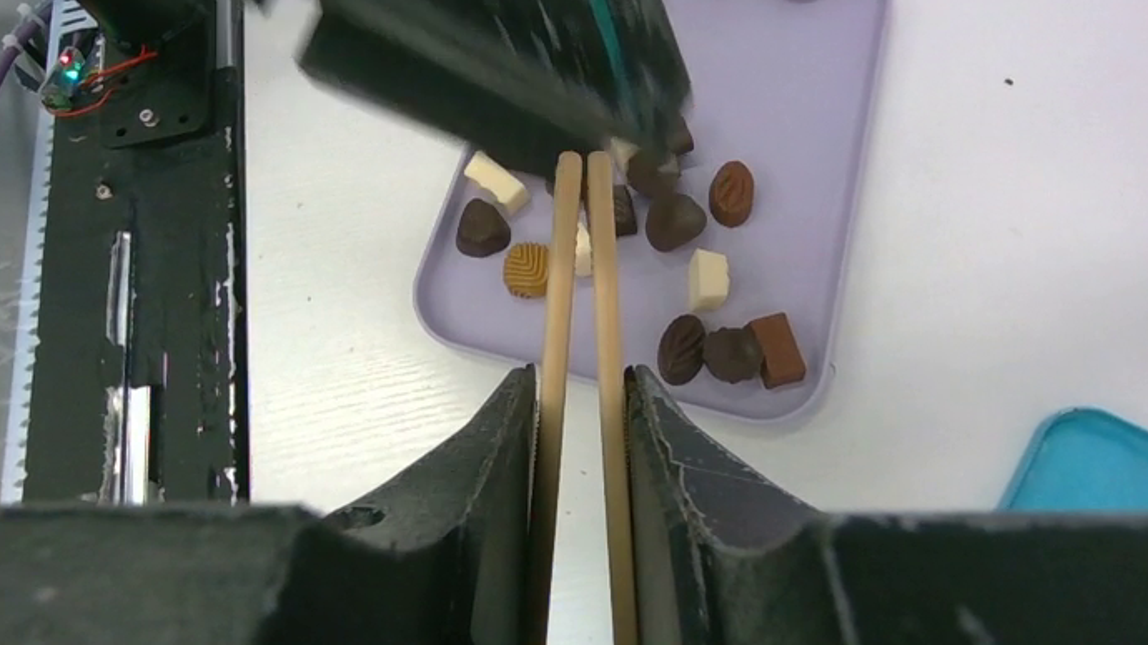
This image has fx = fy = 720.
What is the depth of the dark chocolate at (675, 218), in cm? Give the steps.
Real size ~ 3.2 cm
Edges: (646, 233), (700, 207)
Apparent size = sqrt((700 - 646)**2 + (233 - 207)**2) = 60 px
Depth = focal length * real size / apparent size = 720 * 3.2 / 60 = 38.4 cm
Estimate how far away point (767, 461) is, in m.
0.353
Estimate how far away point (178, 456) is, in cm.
37.7
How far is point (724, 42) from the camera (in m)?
0.435
